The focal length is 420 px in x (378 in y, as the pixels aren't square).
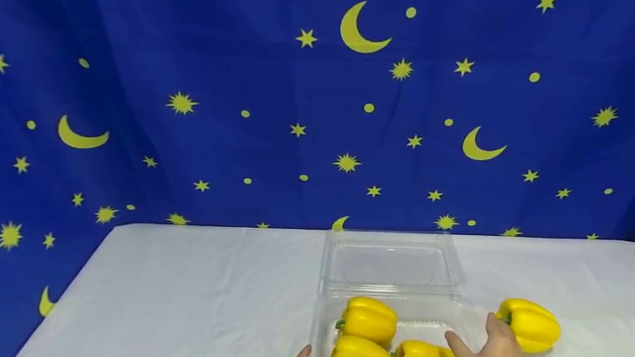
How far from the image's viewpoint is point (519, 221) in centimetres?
75.1

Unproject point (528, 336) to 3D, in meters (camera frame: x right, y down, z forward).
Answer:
(0.287, 0.239, 0.531)

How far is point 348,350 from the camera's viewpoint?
509 mm

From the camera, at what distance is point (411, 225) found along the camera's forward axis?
778 mm

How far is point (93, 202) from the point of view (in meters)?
0.776

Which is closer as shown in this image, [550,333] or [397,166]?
[550,333]

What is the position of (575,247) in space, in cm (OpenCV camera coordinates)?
(48.1, 14.2, 73.6)

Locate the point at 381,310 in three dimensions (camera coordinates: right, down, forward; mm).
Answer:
(89, 204, 562)

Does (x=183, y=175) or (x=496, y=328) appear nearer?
(x=496, y=328)

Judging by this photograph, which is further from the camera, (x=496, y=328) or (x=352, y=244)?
(x=352, y=244)

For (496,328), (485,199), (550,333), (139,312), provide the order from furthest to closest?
(485,199) > (139,312) > (550,333) > (496,328)

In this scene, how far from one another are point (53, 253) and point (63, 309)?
9.8 cm

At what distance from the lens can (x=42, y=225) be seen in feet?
2.102

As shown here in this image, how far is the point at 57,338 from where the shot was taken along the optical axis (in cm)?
62.6

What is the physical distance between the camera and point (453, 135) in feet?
2.180

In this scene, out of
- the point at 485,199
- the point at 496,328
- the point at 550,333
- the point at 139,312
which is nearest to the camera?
the point at 496,328

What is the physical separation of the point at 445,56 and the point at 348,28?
0.142 m

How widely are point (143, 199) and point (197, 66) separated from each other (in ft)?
1.055

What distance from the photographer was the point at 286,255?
0.750 metres

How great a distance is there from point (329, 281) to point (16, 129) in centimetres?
50.0

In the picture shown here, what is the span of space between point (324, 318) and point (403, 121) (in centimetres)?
35.7

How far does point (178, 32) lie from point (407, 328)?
55.3 cm

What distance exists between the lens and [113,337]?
62.3 cm
